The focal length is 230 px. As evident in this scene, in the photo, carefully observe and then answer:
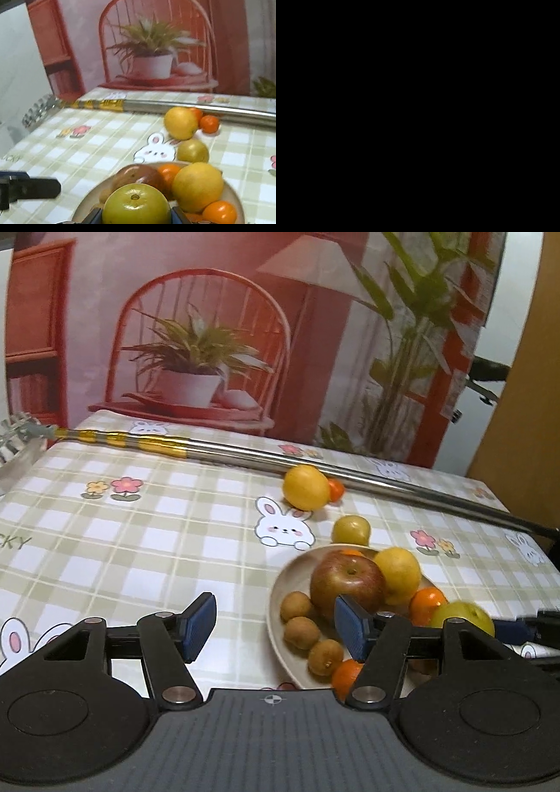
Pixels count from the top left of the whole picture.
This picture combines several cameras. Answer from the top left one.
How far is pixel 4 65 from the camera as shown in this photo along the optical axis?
1320 millimetres

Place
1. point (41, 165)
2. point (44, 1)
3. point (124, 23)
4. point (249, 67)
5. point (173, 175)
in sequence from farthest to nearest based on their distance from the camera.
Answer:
point (44, 1), point (124, 23), point (249, 67), point (41, 165), point (173, 175)

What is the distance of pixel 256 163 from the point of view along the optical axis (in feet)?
1.014

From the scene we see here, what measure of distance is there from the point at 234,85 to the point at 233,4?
27.3 centimetres

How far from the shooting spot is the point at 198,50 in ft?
2.410

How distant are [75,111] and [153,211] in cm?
54.8

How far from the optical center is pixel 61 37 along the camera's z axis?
2.952ft

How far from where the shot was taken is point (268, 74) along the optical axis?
664mm

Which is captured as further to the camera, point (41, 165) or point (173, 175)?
point (41, 165)

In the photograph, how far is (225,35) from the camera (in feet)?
2.213

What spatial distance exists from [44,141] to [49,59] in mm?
584

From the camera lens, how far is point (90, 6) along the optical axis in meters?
0.795

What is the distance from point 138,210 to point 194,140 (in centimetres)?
21.3

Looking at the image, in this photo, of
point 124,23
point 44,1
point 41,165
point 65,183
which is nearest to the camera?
point 65,183

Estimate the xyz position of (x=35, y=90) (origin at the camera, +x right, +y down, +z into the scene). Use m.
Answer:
(-0.657, -0.162, 1.409)

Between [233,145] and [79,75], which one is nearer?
[233,145]

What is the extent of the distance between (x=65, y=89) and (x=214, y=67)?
641mm

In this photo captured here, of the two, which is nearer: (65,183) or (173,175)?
(173,175)

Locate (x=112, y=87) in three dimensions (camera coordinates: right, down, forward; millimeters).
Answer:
(-99, -97, 935)

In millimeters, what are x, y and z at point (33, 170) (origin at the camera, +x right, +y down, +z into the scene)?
(-204, 106, 409)

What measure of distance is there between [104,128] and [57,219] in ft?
0.826

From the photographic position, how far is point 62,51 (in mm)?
928

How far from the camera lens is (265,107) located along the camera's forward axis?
466 millimetres
